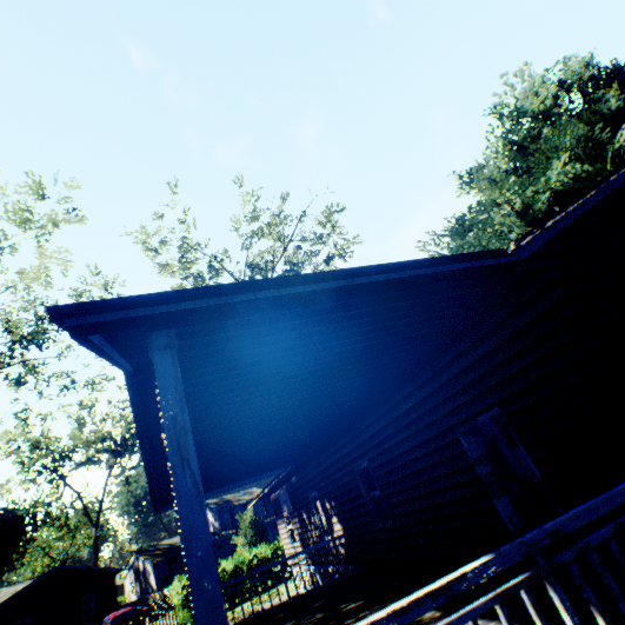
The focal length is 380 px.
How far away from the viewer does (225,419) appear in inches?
238

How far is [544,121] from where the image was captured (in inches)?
1238

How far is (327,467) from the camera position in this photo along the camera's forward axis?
42.9 ft

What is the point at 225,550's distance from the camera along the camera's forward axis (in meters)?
52.3

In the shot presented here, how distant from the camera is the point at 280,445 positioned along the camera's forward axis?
31.2 ft

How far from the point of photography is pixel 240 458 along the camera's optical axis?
918 cm

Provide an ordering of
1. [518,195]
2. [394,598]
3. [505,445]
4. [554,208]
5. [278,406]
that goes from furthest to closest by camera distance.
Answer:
[518,195] → [554,208] → [505,445] → [394,598] → [278,406]

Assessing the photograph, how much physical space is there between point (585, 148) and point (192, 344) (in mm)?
31147

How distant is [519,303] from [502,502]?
11.5 ft

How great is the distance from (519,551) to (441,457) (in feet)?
15.6

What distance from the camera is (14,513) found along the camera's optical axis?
45.4 m

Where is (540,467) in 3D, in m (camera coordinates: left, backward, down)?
(-3.32, -5.78, 2.27)

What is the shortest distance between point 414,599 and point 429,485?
5997mm

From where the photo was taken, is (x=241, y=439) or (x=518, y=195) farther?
(x=518, y=195)

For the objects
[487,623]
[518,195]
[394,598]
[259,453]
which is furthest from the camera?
[518,195]

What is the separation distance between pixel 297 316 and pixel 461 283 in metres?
2.15

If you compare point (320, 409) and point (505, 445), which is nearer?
point (320, 409)

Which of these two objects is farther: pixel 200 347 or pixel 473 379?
pixel 473 379

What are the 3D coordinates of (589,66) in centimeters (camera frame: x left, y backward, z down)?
(-1978, -2781, -1764)

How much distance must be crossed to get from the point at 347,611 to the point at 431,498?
2789 mm

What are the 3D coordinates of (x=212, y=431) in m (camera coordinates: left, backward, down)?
(1.71, -6.35, 2.02)

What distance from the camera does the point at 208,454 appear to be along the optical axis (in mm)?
7726

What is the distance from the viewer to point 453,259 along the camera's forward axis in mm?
3929
